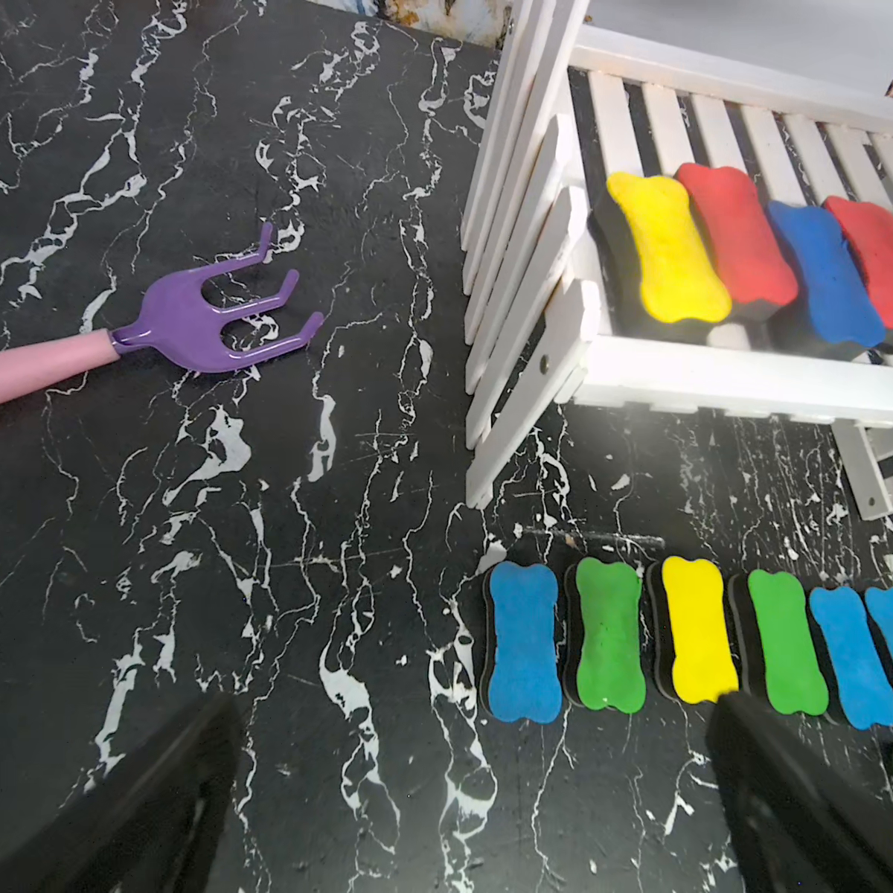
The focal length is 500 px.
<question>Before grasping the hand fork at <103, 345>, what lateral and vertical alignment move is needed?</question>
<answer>Before approaching the hand fork at <103, 345>, the arm must first move 20.4 cm left and 0.6 cm up.</answer>
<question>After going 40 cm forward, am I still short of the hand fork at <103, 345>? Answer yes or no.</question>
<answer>No.</answer>
